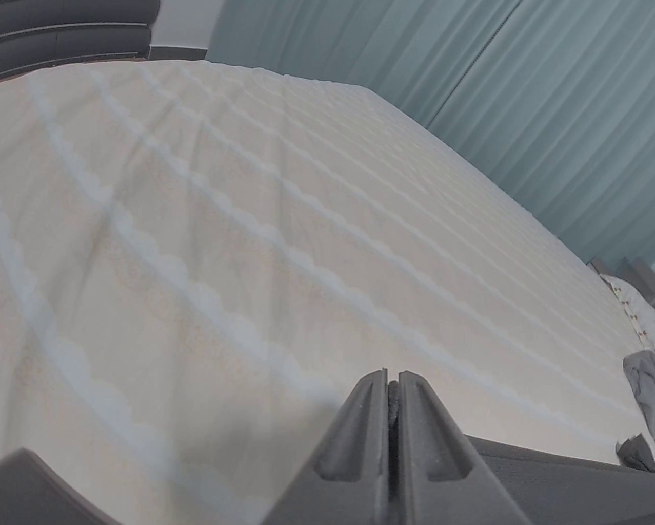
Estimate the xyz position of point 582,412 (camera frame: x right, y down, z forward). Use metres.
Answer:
(0.307, 0.205, 0.213)

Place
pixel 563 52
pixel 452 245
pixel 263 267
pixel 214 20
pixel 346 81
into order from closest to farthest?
pixel 263 267
pixel 452 245
pixel 563 52
pixel 346 81
pixel 214 20

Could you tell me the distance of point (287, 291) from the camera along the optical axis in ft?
0.631

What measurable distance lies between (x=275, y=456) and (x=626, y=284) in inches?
60.97

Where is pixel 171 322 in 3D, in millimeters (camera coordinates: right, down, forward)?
(-89, 34, 144)

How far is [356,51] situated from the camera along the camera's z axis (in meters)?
1.146

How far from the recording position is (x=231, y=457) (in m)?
0.115

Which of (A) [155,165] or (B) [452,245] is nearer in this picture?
(A) [155,165]

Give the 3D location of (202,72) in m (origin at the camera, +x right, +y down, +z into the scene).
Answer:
(-0.230, -0.312, 0.384)

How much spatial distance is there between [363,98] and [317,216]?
2.519ft

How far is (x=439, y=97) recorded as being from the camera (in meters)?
1.065

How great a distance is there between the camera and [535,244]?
0.591 meters

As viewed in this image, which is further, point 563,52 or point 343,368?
point 563,52

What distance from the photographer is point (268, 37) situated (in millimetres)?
1361

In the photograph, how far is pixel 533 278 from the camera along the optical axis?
417 mm

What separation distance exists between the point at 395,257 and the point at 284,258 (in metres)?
0.120

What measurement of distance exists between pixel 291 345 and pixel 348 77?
1493 mm

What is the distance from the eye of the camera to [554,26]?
0.617 metres

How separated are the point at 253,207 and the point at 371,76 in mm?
1336

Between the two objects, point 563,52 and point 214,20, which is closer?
point 563,52

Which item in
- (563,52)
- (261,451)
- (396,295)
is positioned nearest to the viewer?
(261,451)

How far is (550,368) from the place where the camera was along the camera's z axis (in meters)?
0.250

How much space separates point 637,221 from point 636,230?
0.231ft
